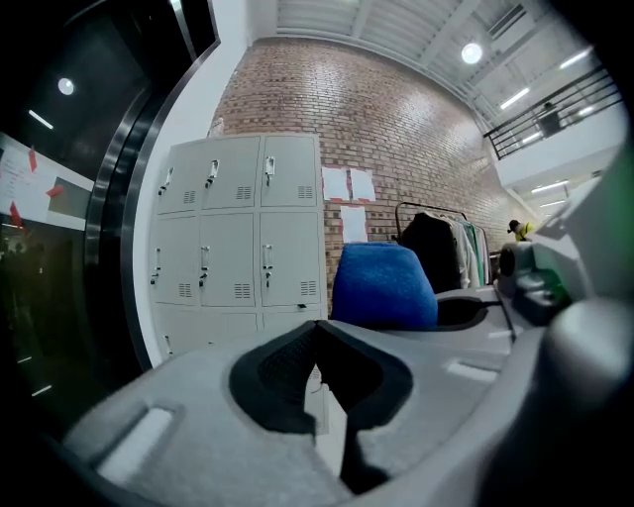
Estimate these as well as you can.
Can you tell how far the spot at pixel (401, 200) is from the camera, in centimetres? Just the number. 126.6
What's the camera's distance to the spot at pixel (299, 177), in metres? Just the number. 0.681
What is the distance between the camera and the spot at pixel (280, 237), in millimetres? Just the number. 645
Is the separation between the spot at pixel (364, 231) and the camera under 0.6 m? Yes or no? No
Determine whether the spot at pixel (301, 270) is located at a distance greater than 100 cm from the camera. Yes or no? No
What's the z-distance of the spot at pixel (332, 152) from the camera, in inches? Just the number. 46.7
